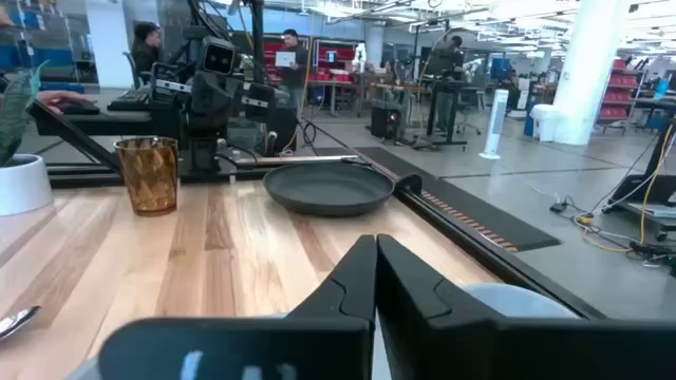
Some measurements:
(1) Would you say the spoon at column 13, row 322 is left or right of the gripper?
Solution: With respect to the fingers, the spoon at column 13, row 322 is located on the left.
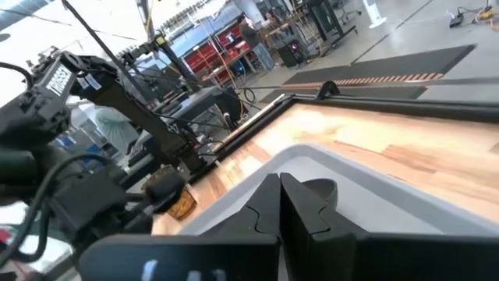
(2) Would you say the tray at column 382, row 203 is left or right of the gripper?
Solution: With respect to the fingers, the tray at column 382, row 203 is located on the right.
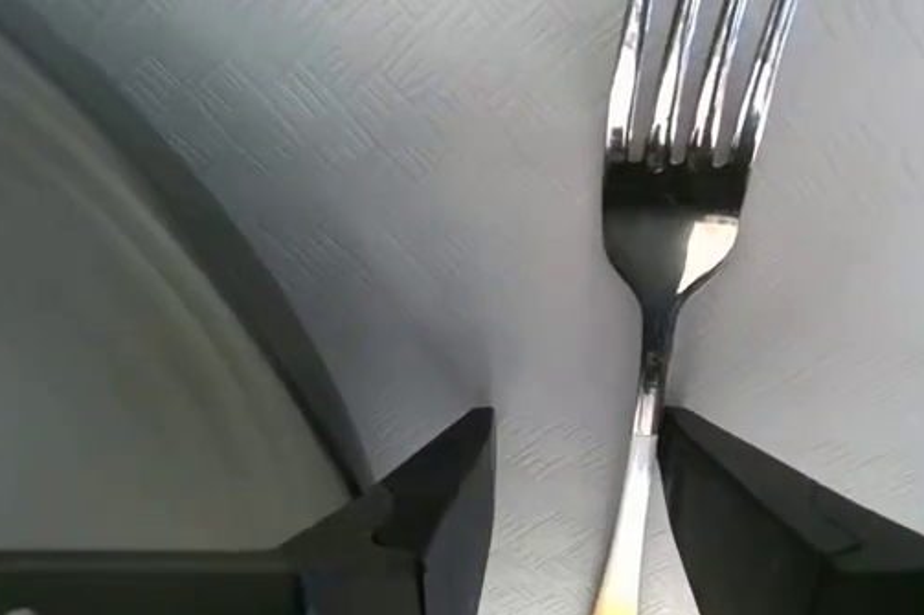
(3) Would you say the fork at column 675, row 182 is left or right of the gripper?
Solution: With respect to the fingers, the fork at column 675, row 182 is located on the right.
